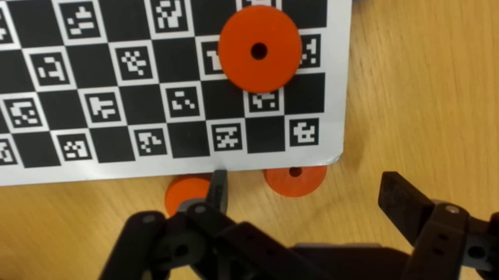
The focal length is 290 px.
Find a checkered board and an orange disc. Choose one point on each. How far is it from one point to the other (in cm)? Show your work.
Checkered board: pixel (123, 106), depth ≈ 14.3 cm
Orange disc: pixel (260, 41), depth ≈ 12.3 cm
Gap in the image plane ≈ 7.2 cm
Depth gap = 14.3 − 12.3 = 2.0 cm
Distance = √(gap in the image plane² + depth gap²) = √(7.2² + 2.0²) = 7.5 cm
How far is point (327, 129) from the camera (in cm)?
14.8
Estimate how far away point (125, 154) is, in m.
0.15
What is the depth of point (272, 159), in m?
0.15
